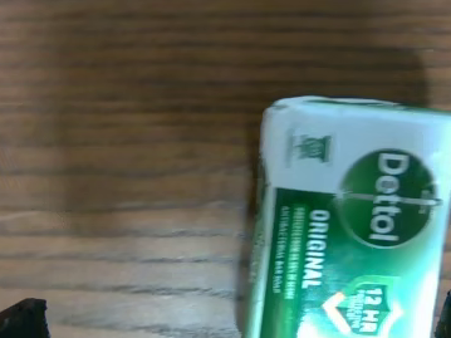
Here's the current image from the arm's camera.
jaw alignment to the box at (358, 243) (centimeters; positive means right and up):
[3.5, 0.5]
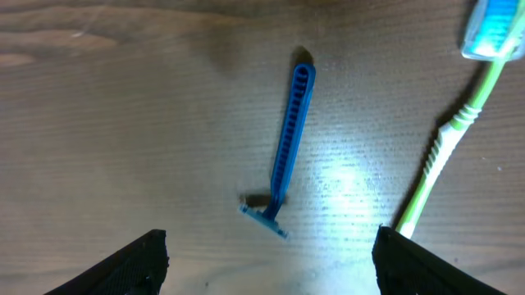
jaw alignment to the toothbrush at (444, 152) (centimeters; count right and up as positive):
[10.5, 0.2]
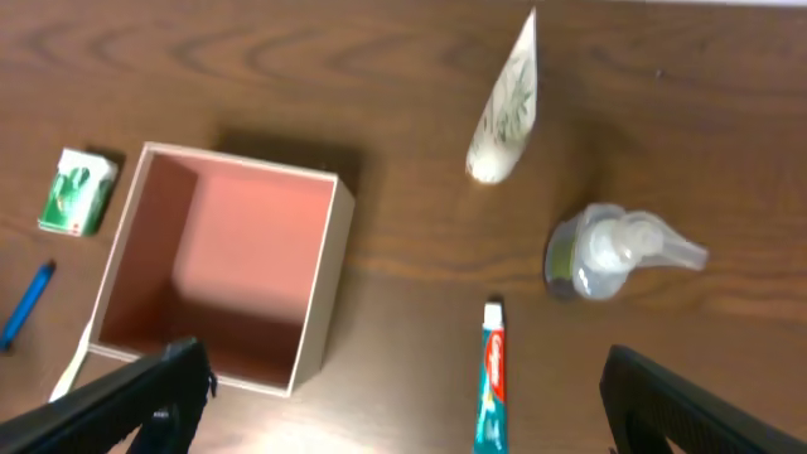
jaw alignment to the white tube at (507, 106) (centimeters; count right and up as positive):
[7.2, 2.9]
